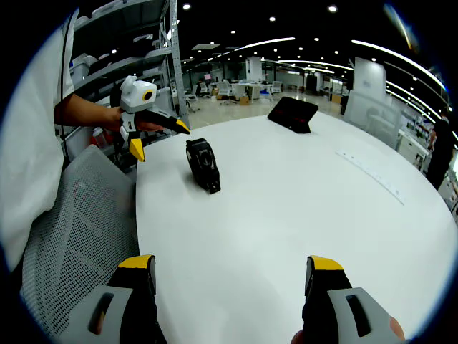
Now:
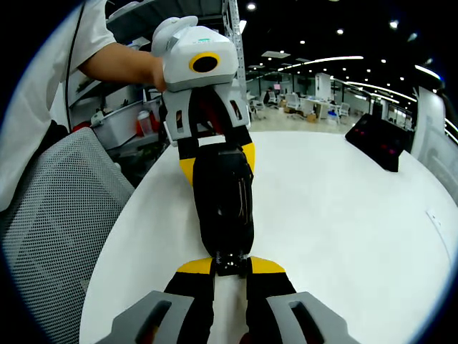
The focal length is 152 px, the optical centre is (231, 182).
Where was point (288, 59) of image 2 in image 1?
[218, 49]
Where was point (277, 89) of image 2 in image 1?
[207, 78]
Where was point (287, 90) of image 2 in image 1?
[218, 78]
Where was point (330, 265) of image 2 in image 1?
[257, 181]
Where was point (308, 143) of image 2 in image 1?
[238, 128]
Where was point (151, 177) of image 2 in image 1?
[144, 172]
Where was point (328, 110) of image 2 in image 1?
[261, 90]
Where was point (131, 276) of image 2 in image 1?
[167, 216]
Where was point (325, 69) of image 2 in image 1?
[255, 53]
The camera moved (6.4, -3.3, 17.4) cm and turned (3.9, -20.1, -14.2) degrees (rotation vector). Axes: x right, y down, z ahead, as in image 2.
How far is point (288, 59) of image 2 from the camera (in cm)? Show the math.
In image 1: (218, 49)
Lens distortion: too large to triangulate
Depth by eye ≈ 356.8 cm
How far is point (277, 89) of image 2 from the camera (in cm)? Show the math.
In image 1: (207, 78)
Lens distortion: too large to triangulate
Depth by eye ≈ 443.3 cm
